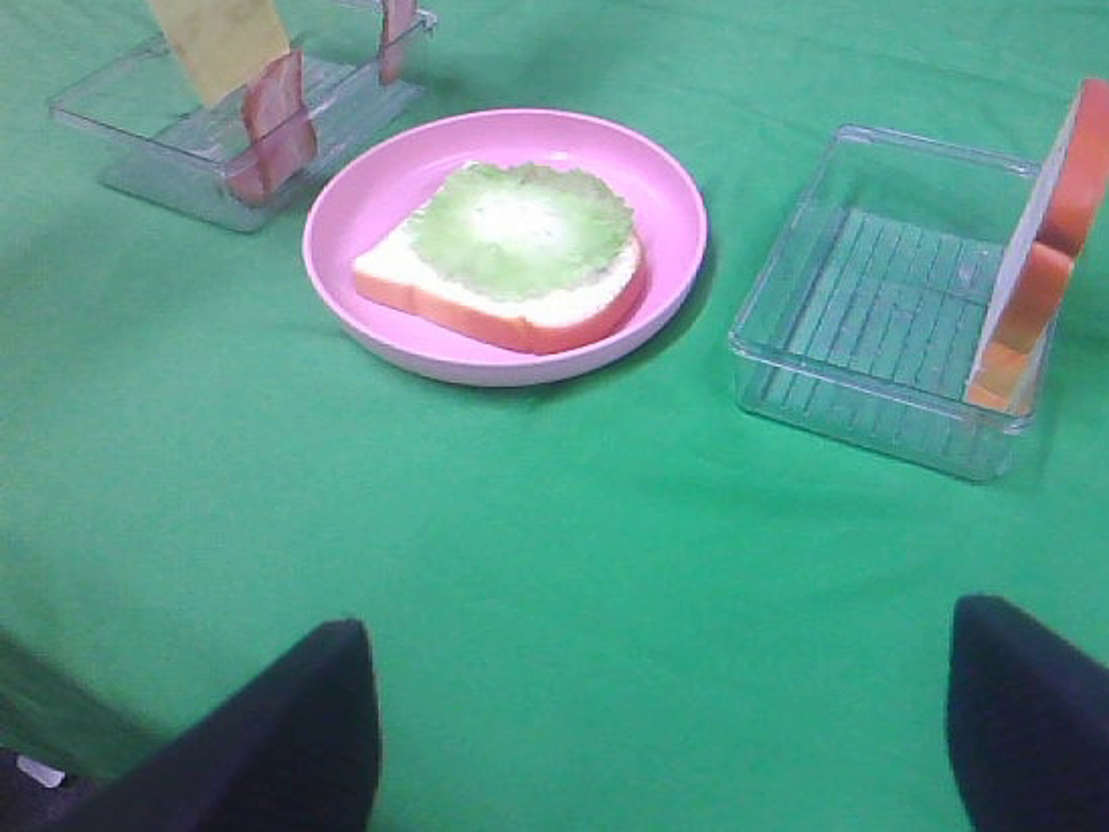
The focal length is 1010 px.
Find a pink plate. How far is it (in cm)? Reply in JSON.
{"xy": [393, 177], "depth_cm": 56.9}
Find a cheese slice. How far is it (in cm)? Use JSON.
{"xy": [217, 17], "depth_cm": 50.6}
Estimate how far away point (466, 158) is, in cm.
59.1
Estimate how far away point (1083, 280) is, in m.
0.54
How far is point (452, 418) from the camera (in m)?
0.47
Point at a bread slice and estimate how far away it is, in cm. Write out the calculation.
Location: (519, 258)
Edges: (383, 236), (644, 275)
Size in pixels = √((644 - 383)² + (275 - 236)²) = 264 px
Real size ≈ 13.5 cm
Distance = focal length × real size / size in pixels = 1010 × 13.5 / 264 = 51.6 cm
